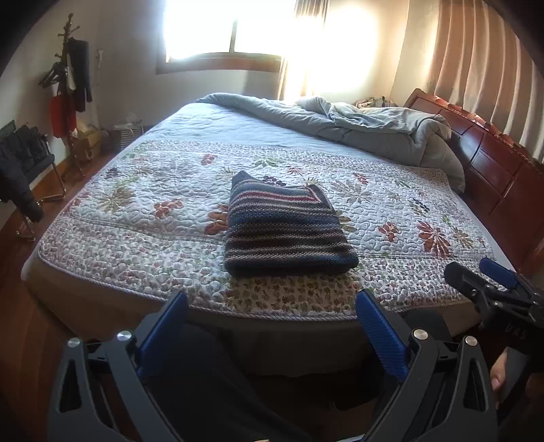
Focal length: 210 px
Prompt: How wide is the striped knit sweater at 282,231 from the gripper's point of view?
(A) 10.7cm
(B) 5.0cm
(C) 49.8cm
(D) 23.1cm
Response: D

